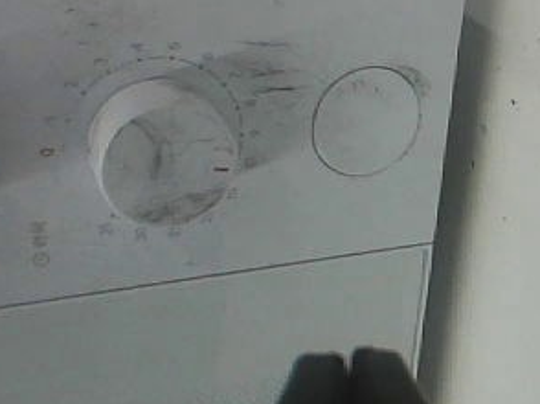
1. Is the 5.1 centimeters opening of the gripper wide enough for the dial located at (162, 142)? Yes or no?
Yes.
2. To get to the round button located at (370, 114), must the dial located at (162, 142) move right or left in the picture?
Right.
